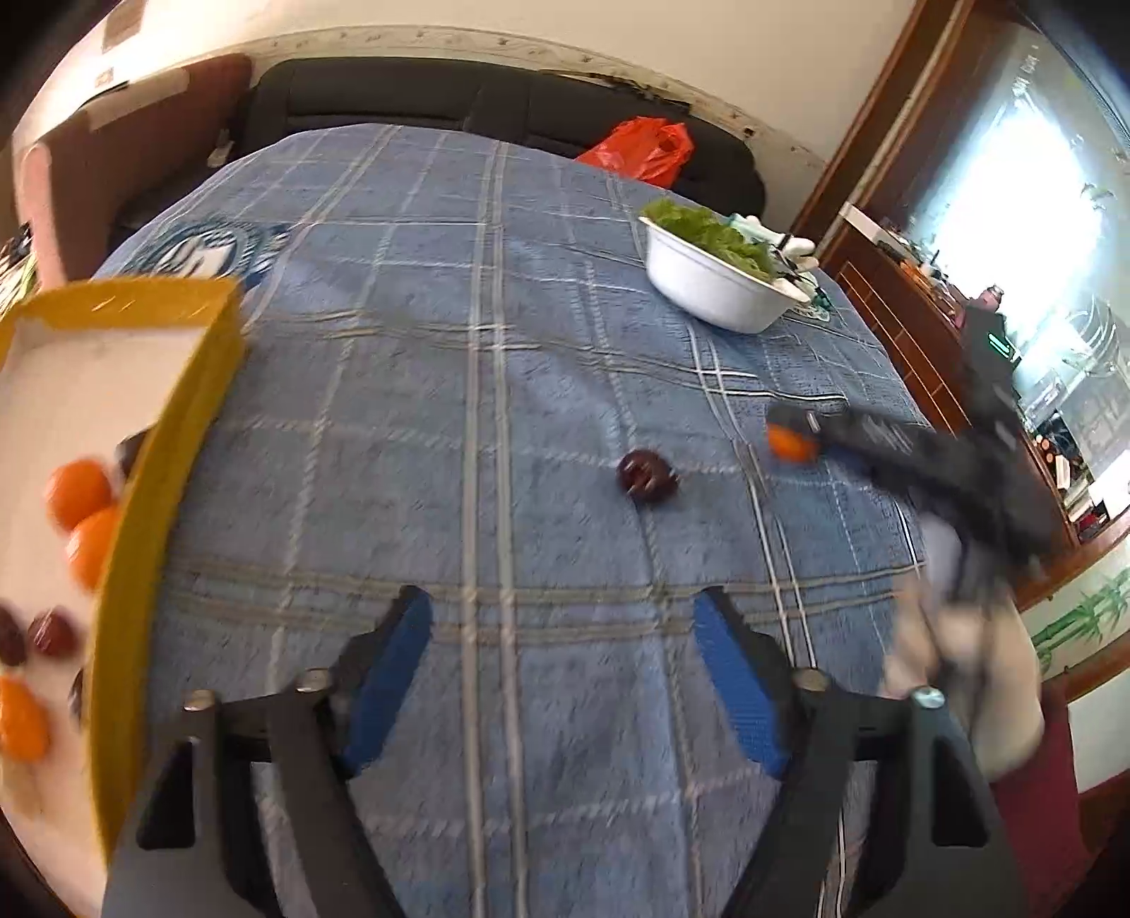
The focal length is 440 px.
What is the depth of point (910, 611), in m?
0.147
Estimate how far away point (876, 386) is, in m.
0.376
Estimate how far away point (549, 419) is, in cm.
21.5
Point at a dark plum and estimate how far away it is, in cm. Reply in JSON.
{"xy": [647, 477], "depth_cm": 19.3}
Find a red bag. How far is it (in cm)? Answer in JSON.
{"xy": [636, 152], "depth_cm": 80.5}
